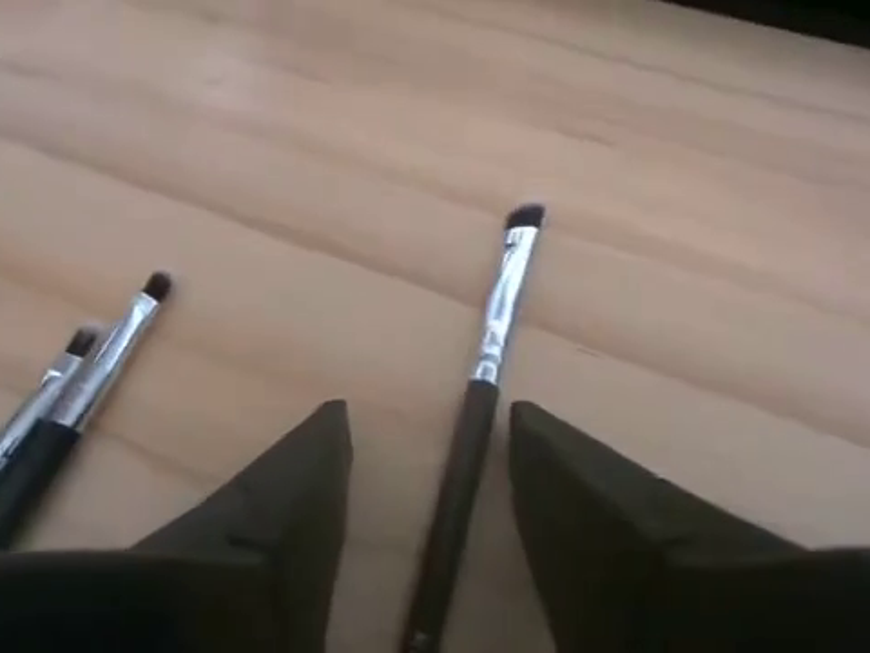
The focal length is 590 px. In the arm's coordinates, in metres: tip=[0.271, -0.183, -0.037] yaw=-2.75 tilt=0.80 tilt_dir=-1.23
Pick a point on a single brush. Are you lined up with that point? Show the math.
Single brush: pixel (490, 345)
Where the gripper would land, going straight down: (432, 430)
Offset right in the image ≈ 0.007 m
Offset up in the image ≈ 0.010 m
Image right, in the arm's axes = (cos(yaw), sin(yaw)) = (cos(-2.75), sin(-2.75)) = (-0.924, -0.382)
Image up, in the arm's axes = (-sin(yaw), cos(yaw)) = (0.382, -0.924)
Move = offset right * image right + offset up * image up = 0.007 * (-0.924, -0.382) + 0.010 * (0.382, -0.924) = (-0.003, -0.012) m
Target = tip + move = (0.271, -0.183) + (-0.003, -0.012) = (0.268, -0.195) m
Distance to move = sqrt((-0.003)^2 + (-0.012)^2) = 0.012 m
Lined up (within 0.02 m)? 0.012 < 0.02, so yes
